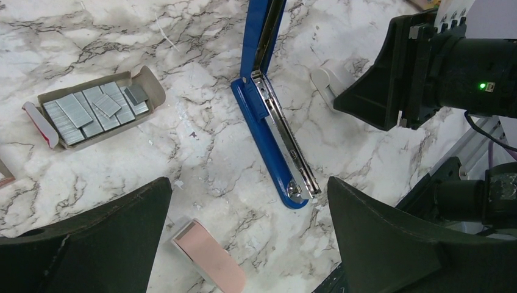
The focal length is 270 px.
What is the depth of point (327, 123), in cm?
33.4
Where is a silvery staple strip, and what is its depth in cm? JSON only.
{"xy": [71, 133], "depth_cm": 19.5}
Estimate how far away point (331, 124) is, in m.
0.337
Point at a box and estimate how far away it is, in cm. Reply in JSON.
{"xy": [144, 79], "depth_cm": 21.9}
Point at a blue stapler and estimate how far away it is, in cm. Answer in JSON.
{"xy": [297, 185], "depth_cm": 28.0}
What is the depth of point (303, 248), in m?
0.293
